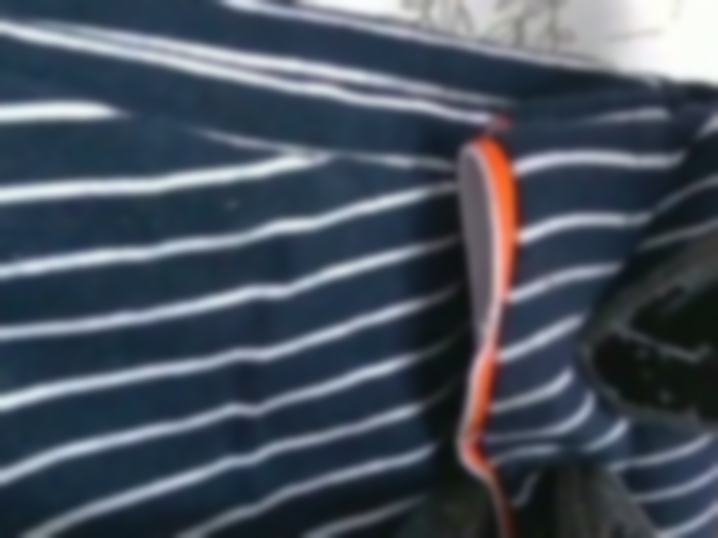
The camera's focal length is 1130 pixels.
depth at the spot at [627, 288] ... 137mm
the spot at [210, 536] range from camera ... 126mm
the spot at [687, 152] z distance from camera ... 141mm
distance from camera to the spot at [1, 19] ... 110mm
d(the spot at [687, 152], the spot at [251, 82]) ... 56mm
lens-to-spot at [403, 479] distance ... 138mm
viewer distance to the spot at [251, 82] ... 124mm
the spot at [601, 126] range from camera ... 135mm
